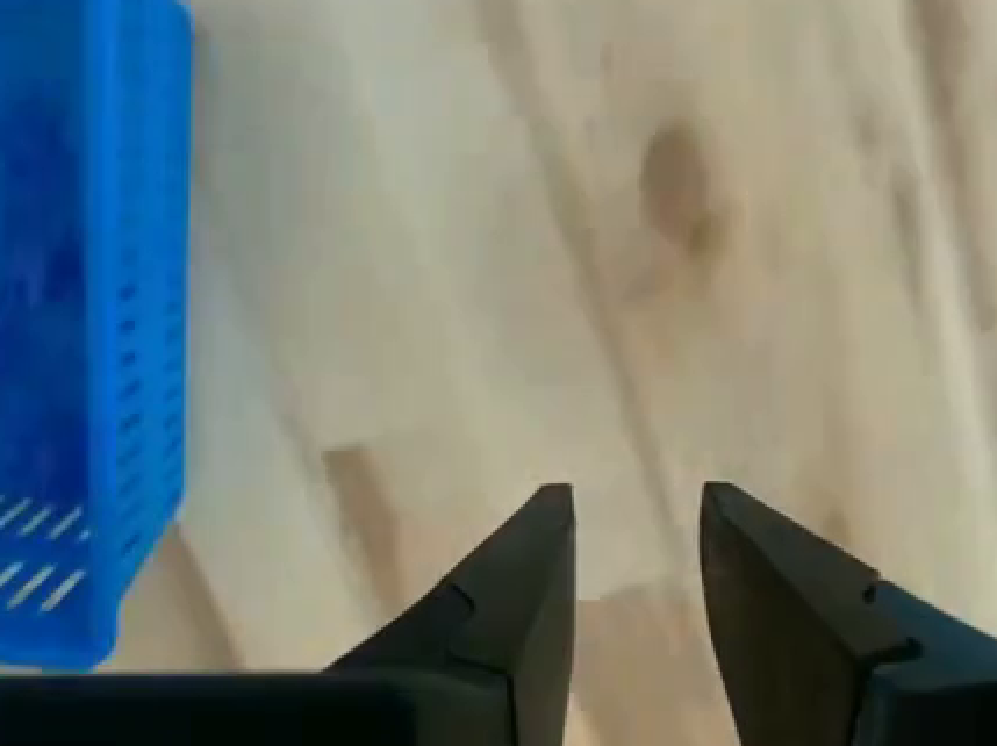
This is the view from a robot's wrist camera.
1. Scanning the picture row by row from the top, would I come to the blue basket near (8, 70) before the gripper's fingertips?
Yes.
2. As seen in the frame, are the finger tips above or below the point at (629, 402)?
In the frame, the finger tips are below the point at (629, 402).
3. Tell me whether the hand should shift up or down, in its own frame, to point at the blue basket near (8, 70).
In the gripper frame, pointing straight at the blue basket near (8, 70) requires the gripper to move up.
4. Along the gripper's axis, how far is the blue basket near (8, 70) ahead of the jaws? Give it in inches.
3.8 in from the fingertips.
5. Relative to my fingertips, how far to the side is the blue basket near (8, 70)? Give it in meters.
Roughly 0.145 m left for the blue basket near (8, 70).
